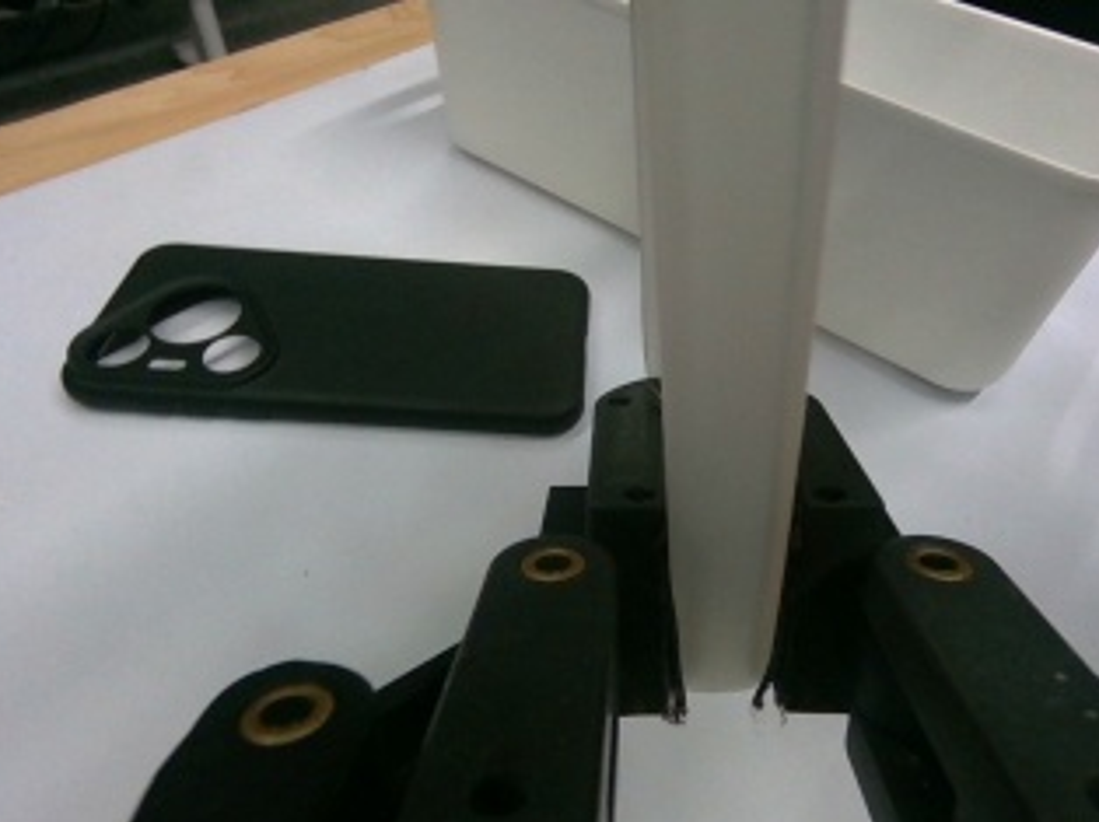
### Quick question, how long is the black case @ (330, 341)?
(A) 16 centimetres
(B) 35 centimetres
(A) 16 centimetres

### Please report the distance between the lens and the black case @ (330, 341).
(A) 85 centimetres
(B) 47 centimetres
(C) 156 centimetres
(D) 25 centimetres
(D) 25 centimetres

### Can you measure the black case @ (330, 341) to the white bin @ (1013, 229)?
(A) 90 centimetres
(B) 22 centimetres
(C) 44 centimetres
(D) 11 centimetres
(B) 22 centimetres

